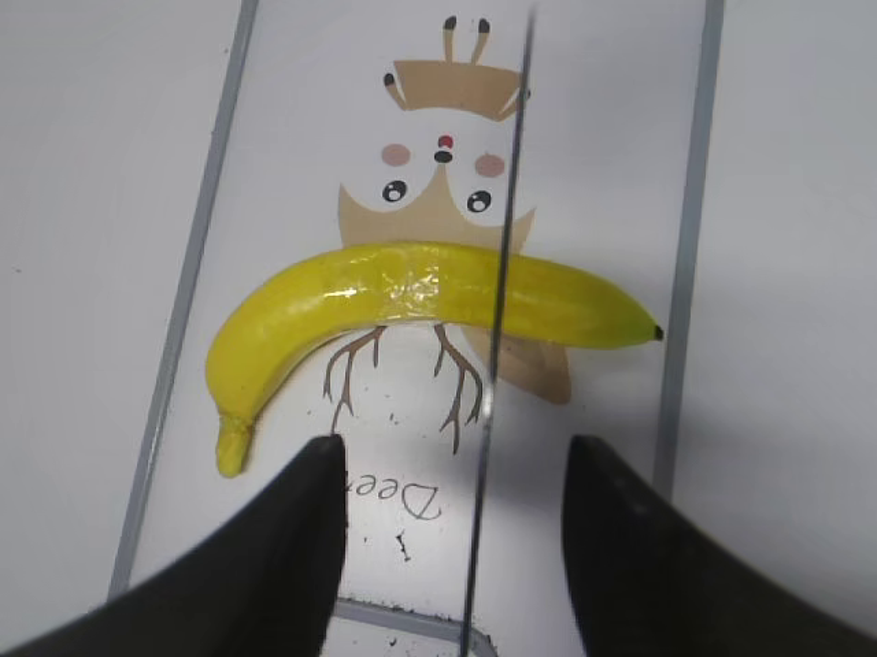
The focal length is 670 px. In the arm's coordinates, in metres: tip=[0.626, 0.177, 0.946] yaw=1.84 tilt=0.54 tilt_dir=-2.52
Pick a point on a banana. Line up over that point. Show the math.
Banana: at (363, 286)
Spot straight below the gripper: (525, 444)
Offset right in the image ~ -0.057 m
Offset up in the image ~ 0.059 m
Image right, in the arm's axes = (cos(yaw), sin(yaw)) = (cos(1.84), sin(1.84)) = (-0.266, 0.964)
Image up, in the arm's axes = (-sin(yaw), cos(yaw)) = (-0.964, -0.266)
Move = offset right * image right + offset up * image up = -0.057 * (-0.266, 0.964) + 0.059 * (-0.964, -0.266) = (-0.042, -0.071) m
Target = tip + move = (0.626, 0.177) + (-0.042, -0.071) = (0.584, 0.106) m
Distance to move = sqrt((-0.042)**2 + (-0.071)**2) = 0.082 m
Lined up before the move (within 0.02 m)? 0.082 >= 0.02, so no
